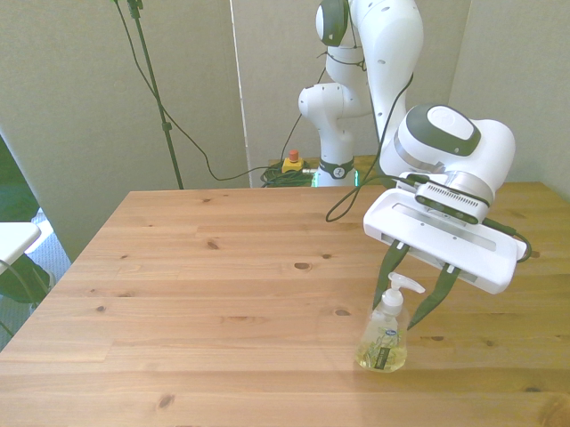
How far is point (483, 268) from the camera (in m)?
0.433
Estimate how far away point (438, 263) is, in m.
0.478
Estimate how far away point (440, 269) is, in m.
0.451
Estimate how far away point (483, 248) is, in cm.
44.8
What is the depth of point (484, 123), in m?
0.531
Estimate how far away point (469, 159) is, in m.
0.498
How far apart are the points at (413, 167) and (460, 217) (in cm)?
11.4
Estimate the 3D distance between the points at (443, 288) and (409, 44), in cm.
41.8
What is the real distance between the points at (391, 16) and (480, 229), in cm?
38.4
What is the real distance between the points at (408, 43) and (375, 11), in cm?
8.4
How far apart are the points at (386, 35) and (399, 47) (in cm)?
3.1
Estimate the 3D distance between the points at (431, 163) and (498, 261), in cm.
16.9
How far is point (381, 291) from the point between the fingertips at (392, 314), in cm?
3.1
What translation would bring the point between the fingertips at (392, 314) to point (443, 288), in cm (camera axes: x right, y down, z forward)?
6.3, -3.4, -0.6
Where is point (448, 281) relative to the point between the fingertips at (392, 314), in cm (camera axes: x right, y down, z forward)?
7.0, -4.2, -0.2
